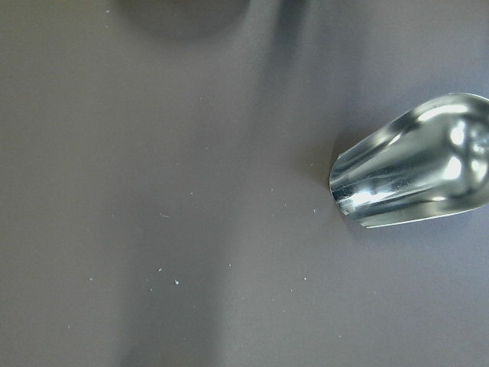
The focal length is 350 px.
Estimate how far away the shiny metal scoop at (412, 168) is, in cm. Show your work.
Actual size: about 9.3 cm
Edge pixels: (404, 113), (421, 219)
Size in the image = sqrt((421 - 404)^2 + (219 - 113)^2) = 107 px
Depth = focal length * actual size / size in the image = 350 * 9.3 / 107 = 30.4 cm
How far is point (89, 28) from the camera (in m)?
0.33
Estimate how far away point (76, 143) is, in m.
0.33
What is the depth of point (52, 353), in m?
0.33
